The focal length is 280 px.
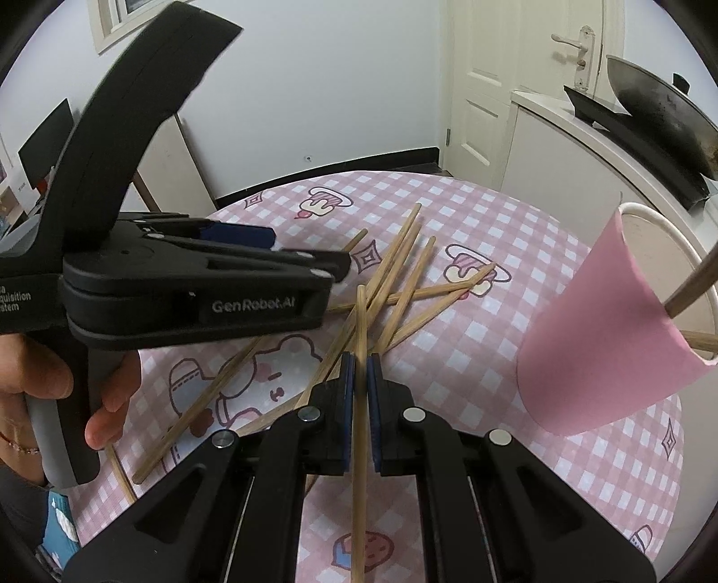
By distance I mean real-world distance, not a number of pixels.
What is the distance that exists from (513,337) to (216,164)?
156.3 centimetres

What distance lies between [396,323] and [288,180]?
151.1cm

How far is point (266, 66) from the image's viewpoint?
921mm

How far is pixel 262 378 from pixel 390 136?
5.185 feet

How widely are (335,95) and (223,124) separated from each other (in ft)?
1.918

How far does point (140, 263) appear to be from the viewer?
0.056 m

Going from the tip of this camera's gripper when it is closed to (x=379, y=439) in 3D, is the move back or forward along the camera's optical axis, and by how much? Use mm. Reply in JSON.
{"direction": "back", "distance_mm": 57}

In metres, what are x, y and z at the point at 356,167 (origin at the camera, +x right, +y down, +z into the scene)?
(-0.005, -0.726, 1.505)

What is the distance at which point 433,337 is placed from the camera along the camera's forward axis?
165 mm

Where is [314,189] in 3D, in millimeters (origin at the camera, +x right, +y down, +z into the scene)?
(-45, -107, 273)

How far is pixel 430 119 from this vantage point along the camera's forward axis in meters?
1.345

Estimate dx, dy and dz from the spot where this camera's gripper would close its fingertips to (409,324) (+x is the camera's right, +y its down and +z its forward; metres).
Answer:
(0.031, -0.017, 0.041)

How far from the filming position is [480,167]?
120.1 centimetres

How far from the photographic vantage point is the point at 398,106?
1.252m

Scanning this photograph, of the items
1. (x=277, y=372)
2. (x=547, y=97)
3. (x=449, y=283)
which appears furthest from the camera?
(x=547, y=97)

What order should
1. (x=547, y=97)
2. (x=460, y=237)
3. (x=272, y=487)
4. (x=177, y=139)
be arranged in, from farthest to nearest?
(x=177, y=139) → (x=547, y=97) → (x=460, y=237) → (x=272, y=487)

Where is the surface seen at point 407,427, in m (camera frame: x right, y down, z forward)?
(0.015, 0.040, 0.074)

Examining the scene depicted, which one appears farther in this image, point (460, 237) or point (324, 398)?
point (460, 237)

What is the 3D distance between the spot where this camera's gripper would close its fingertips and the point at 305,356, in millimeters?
49

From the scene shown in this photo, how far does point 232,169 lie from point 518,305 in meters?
1.542

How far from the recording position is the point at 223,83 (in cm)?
91.8

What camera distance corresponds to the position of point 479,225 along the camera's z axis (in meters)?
0.221

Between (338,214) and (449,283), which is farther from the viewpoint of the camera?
(338,214)

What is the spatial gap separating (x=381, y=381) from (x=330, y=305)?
0.299 feet

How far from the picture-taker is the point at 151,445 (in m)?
0.130

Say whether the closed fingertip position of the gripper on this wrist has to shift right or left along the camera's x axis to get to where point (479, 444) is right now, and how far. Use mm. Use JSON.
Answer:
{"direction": "right", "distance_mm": 35}

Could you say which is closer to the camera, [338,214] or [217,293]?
[217,293]
